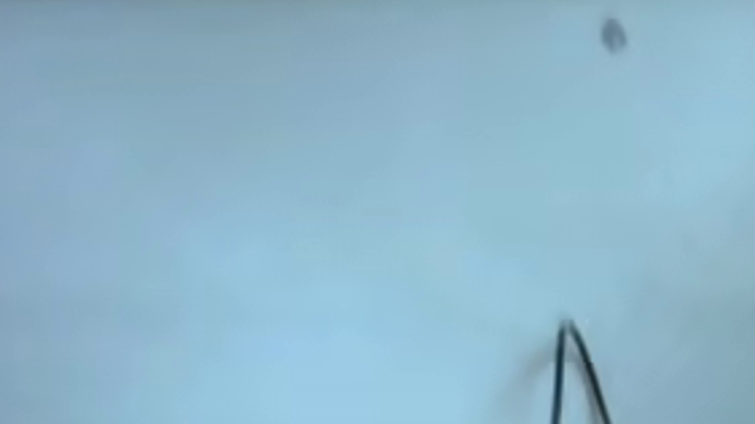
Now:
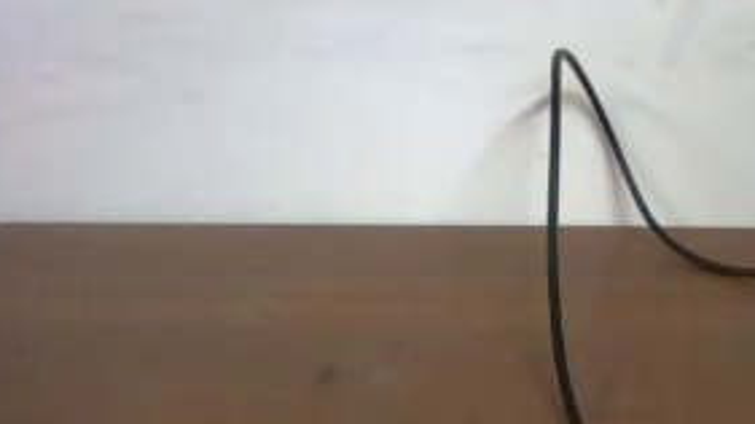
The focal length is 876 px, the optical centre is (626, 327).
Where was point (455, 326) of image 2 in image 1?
out of view
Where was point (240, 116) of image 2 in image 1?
[265, 374]
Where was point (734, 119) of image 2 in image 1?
[690, 378]
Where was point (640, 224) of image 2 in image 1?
out of view
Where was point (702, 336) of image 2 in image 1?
out of view
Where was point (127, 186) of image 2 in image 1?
out of view
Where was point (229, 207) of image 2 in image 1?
out of view
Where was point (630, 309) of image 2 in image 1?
out of view
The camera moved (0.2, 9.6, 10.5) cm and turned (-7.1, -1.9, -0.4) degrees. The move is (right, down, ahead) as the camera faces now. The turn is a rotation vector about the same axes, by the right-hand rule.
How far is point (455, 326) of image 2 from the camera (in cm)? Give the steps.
In image 1: out of view, so can't triangulate
Depth ≈ 50.3 cm
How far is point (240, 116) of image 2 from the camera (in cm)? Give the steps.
In image 1: (265, 374)
Lens distortion: small
Corrected for the turn = (265, 374) rotated by (7.1, 1.9, 0.4) degrees = (298, 263)
Parallax in y = 263 − 116 = 147 px
Pixels from centre = 263 − 327 = -64 px
Depth = (focal length × move down − pixels from centre × move ahead) ÷ parallax = (876 × 9.6 − (-64) × 10.5) ÷ 147 = (8409.6 − (-672)) ÷ 147 = 9081.6 ÷ 147 = 61.8 cm
